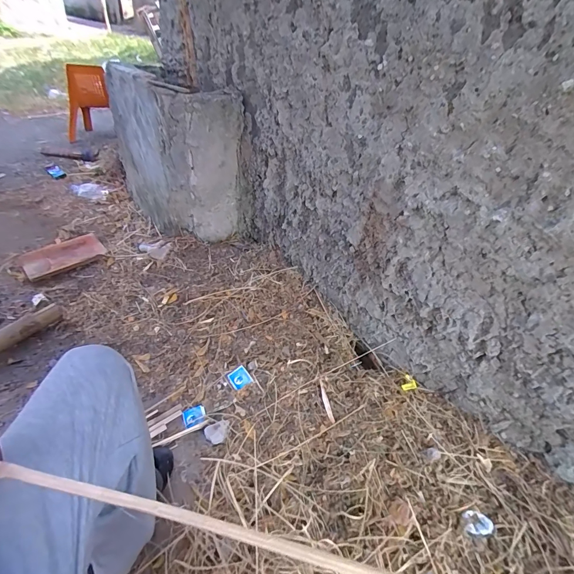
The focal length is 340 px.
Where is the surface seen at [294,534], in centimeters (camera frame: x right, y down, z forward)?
(1.6, 51.0, 70.3)

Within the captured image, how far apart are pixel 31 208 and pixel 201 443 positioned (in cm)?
158.4

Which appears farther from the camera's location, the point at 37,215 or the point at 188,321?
the point at 37,215

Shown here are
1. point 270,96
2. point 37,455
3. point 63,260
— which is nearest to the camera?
point 37,455

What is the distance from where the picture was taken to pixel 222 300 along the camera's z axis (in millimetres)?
1215

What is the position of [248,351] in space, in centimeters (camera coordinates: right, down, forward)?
(-12.3, 20.7, 108.6)

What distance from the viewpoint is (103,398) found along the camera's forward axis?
1.563 ft

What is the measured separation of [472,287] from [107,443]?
807mm

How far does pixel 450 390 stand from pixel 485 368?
0.15m

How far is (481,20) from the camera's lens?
625 mm

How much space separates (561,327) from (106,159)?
7.365 ft

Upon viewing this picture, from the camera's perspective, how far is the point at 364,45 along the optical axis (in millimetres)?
804

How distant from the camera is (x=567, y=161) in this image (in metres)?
0.59

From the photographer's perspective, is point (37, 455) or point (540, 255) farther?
point (540, 255)

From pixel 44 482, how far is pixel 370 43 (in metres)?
1.00

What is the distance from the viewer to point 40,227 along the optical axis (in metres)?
1.62

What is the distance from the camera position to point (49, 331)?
1136mm

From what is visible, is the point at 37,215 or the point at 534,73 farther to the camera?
the point at 37,215

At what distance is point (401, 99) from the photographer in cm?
78.7

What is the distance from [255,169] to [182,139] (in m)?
0.28

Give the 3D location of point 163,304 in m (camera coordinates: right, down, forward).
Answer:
(-0.442, 0.062, 1.218)

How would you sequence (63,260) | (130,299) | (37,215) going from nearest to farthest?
(130,299) → (63,260) → (37,215)

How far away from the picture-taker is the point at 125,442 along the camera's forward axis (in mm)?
502
